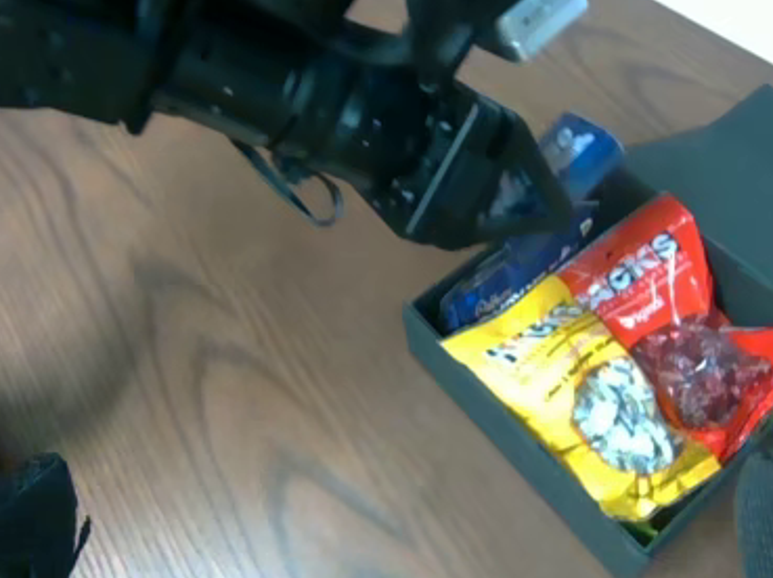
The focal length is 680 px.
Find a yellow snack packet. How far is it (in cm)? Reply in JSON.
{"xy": [543, 354], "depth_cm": 40.9}
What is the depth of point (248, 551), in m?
0.438
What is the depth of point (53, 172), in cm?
65.1
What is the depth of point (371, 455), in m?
0.465
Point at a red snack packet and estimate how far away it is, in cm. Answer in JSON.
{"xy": [721, 367], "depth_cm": 41.1}
